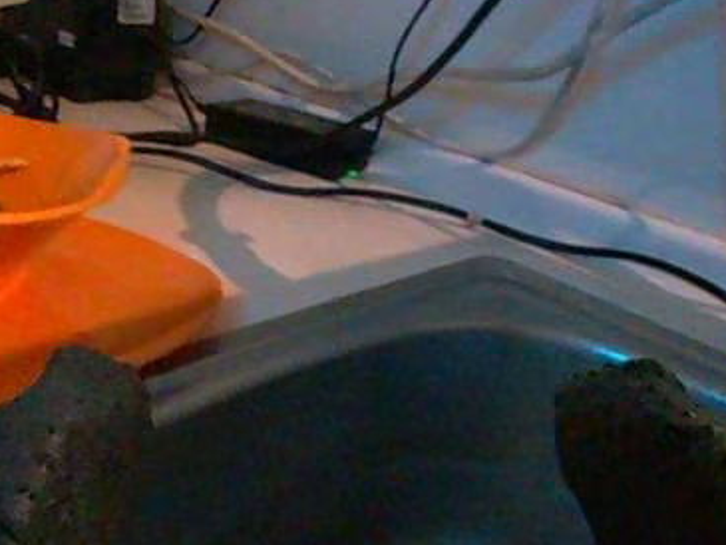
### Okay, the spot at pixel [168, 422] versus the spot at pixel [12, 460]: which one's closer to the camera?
spot at pixel [12, 460]

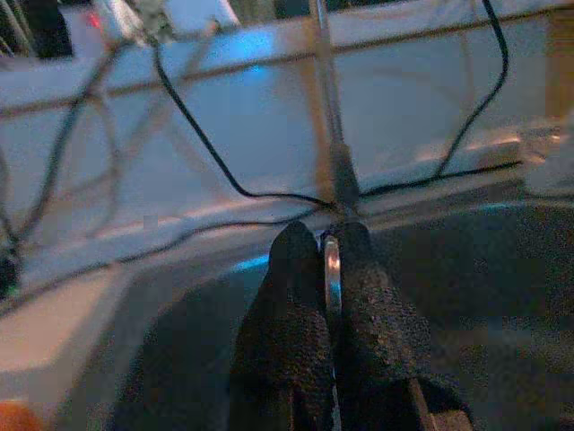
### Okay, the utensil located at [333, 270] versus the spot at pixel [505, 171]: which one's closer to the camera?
utensil located at [333, 270]

